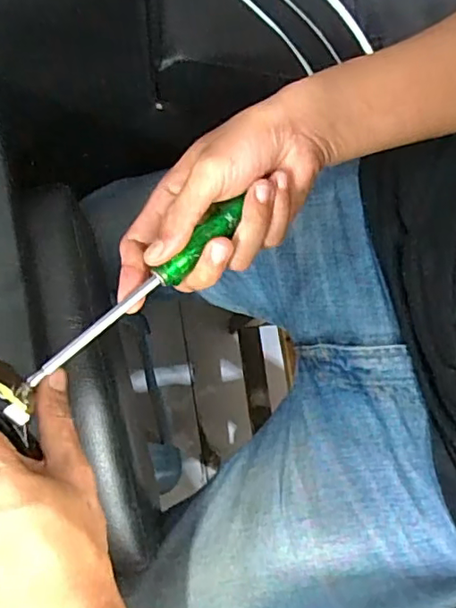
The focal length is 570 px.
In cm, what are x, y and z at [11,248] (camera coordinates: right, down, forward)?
(-17.4, -4.5, 43.7)

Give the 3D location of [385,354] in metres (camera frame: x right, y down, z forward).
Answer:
(0.121, 0.038, 0.455)

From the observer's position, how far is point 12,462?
27.2 centimetres

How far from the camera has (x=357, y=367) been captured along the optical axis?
0.476m

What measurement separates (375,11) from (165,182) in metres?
0.497

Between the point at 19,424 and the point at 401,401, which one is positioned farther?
the point at 401,401

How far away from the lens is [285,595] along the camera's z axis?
47.6cm

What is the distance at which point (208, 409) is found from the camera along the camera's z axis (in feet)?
3.538

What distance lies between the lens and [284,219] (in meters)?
0.356

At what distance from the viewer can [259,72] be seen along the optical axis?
571 millimetres

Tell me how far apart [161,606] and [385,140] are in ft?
1.403

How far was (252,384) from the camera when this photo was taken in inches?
37.85

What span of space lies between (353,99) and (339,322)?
7.65 inches

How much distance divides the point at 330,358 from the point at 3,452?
0.979ft

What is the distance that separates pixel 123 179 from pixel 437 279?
1.237 feet

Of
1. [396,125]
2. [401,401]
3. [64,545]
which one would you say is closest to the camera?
[64,545]

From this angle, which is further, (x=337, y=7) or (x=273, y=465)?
(x=337, y=7)

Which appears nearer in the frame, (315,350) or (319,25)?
(315,350)

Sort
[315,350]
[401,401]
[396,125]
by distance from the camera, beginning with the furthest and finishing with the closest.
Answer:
[315,350], [401,401], [396,125]

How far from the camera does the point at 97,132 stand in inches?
23.07

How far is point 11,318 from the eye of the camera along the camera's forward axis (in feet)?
1.401

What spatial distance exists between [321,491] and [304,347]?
121 mm

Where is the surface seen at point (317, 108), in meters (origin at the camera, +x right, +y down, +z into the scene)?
(0.057, -0.126, 0.363)
